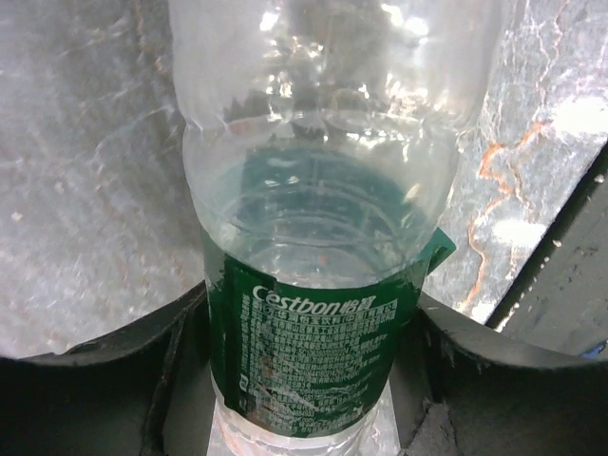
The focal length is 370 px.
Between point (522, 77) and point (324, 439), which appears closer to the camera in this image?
point (324, 439)

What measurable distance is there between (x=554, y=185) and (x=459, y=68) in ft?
0.22

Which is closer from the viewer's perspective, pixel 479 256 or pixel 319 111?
pixel 319 111

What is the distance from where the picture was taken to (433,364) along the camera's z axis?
0.08 m

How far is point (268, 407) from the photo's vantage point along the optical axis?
9.2cm

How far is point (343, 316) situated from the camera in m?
0.08

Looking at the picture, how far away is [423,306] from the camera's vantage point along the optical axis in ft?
0.32

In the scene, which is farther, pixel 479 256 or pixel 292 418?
pixel 479 256

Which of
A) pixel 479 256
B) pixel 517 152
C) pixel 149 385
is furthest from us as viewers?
pixel 479 256

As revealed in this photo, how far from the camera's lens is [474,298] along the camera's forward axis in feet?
0.60

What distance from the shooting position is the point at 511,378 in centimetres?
5.0

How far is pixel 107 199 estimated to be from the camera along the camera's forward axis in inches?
5.64

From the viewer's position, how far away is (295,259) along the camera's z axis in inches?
3.01

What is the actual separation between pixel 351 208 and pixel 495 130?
0.08 meters

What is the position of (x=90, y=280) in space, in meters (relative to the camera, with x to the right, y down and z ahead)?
(-0.101, 0.024, 0.170)

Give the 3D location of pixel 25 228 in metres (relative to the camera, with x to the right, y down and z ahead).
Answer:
(-0.117, 0.000, 0.151)

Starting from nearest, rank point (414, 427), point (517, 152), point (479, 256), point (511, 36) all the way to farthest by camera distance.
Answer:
1. point (414, 427)
2. point (511, 36)
3. point (517, 152)
4. point (479, 256)

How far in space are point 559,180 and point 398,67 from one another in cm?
8.2

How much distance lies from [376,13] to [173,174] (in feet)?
0.28

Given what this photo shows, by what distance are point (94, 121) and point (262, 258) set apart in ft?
0.29

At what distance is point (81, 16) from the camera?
106 mm

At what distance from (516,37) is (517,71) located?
1.1cm

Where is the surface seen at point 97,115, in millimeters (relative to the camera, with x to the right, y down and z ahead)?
(-71, -38, 123)
